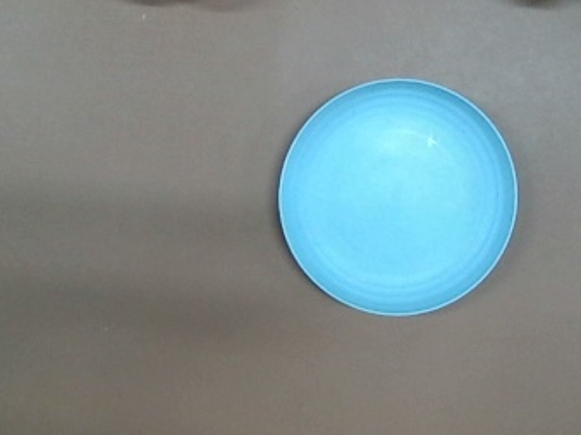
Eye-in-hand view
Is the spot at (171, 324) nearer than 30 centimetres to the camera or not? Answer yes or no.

No

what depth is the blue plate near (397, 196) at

57.6 centimetres

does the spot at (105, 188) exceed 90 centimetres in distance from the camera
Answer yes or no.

No

